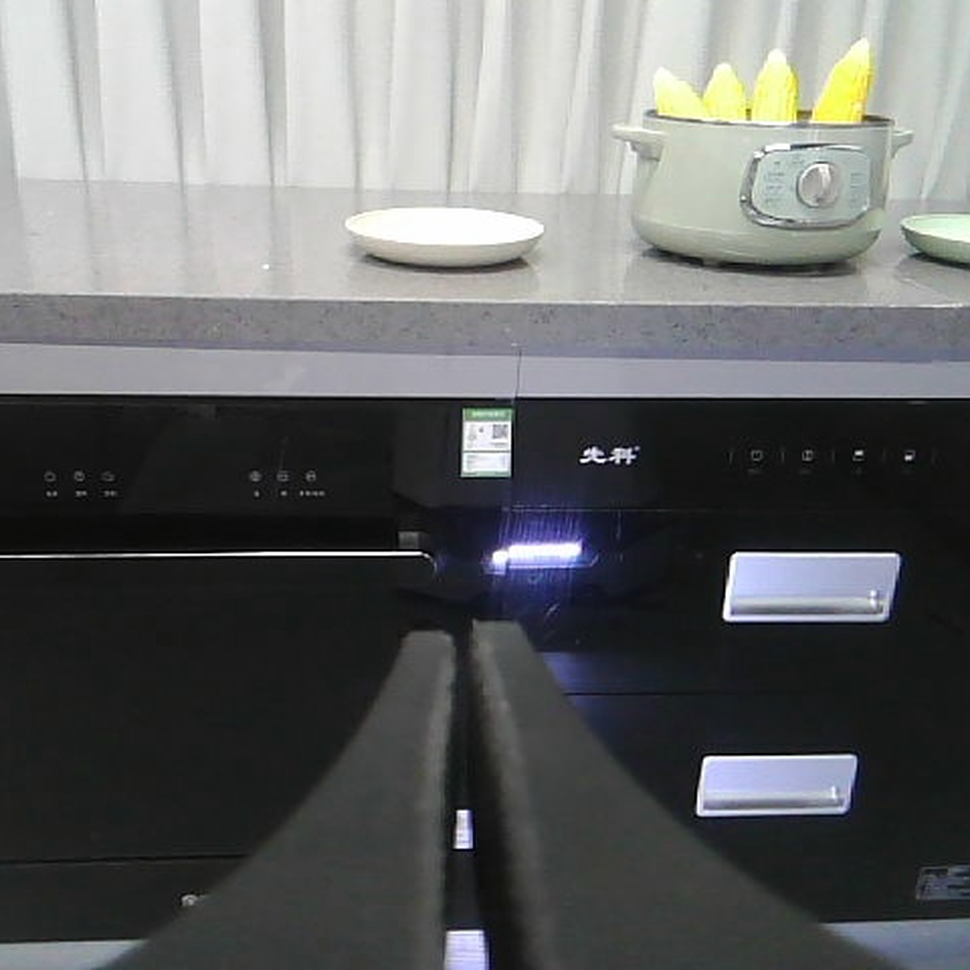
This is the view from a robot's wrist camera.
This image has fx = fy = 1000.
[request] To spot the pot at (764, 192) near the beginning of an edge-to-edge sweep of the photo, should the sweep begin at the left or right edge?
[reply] right
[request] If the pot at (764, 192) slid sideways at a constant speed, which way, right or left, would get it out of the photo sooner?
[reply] right
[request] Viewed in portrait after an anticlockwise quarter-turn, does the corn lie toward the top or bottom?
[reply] top
